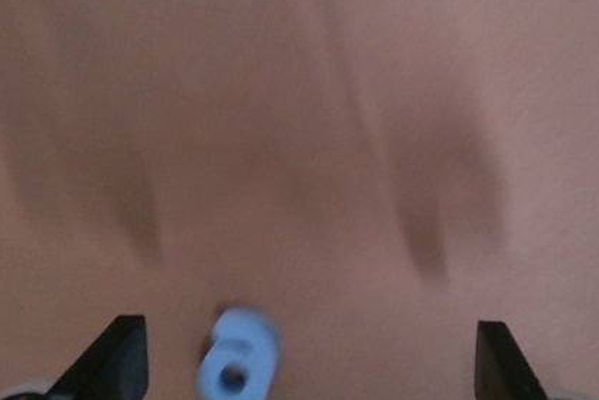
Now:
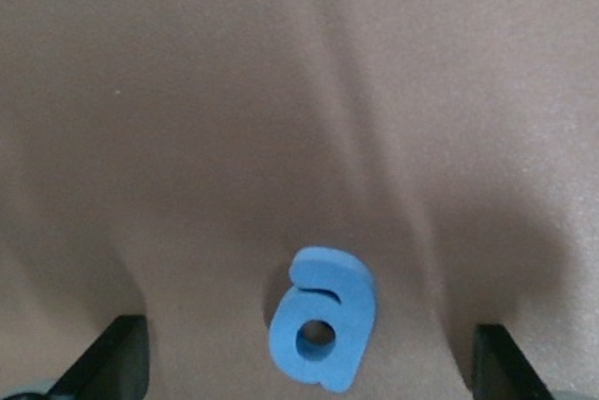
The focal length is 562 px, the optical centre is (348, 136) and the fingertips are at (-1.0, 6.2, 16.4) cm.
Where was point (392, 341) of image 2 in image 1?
[290, 380]
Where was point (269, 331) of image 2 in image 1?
[202, 371]
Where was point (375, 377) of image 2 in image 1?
out of view
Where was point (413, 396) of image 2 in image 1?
out of view
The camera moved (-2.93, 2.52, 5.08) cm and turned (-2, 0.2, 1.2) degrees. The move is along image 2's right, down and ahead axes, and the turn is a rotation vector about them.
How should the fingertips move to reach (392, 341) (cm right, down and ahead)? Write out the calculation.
Match in image 1: (290, 380)
Lens distortion: small
With the camera's turn undone = (290, 380) rotated by (2, -0.2, -1.2) degrees = (294, 358)
Shift in x = 294 − 392 = -98 px
Pixels from centre = 294 − 348 = -54 px
Depth = (focal length × move right − pixels from centre × move ahead) ÷ shift = (562 × (-2.93) − (-54) × 5.08) ÷ (-98) = (-1646.66 − (-274.32)) ÷ (-98) = -1372.34 ÷ (-98) = 14.0 cm
Right of the camera = (x − centre x) × depth ÷ focal length = (392 − 348) × 14.0 ÷ 562 = 1.1 cm
Down from the camera = (y − centre y) × depth ÷ focal length = (341 − 136) × 14.0 ÷ 562 = 5.1 cm
Offset = (right, down, depth) − fingertips = (1.1, 5.1, 14.0) − (-1.0, 6.2, 16.4) = (2.1, -1.1, -2.4) cm
Is that point where the fingertips would close? maybe
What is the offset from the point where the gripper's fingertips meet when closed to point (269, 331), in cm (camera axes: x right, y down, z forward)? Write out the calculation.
Match in image 1: (202, 371)
Lens distortion: small
With the camera's turn undone = (202, 371) rotated by (2, -0.2, -1.2) degrees = (207, 351)
Shift in x = 207 − 269 = -62 px
Pixels from centre = 207 − 348 = -141 px
Depth = (focal length × move right − pixels from centre × move ahead) ÷ shift = (562 × (-2.93) − (-141) × 5.08) ÷ (-62) = (-1646.66 − (-716.28)) ÷ (-62) = -930.38 ÷ (-62) = 15.0 cm
Right of the camera = (x − centre x) × depth ÷ focal length = (269 − 348) × 15.0 ÷ 562 = -2.1 cm
Down from the camera = (y − centre y) × depth ÷ focal length = (331 − 136) × 15.0 ÷ 562 = 5.2 cm
Offset = (right, down, depth) − fingertips = (-2.1, 5.2, 15.0) − (-1.0, 6.2, 16.4) = (-1.1, -1.0, -1.4) cm
Is that point where the fingertips would close? maybe
